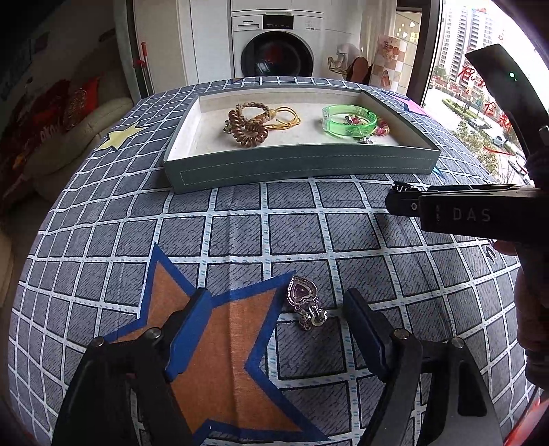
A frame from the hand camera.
the heart-shaped earring near (304, 302) measured width	1.5 cm
viewer distance to the checked tablecloth near (240, 236)	14.8 cm
range to the heart-shaped earring near (304, 302)	11.5 cm
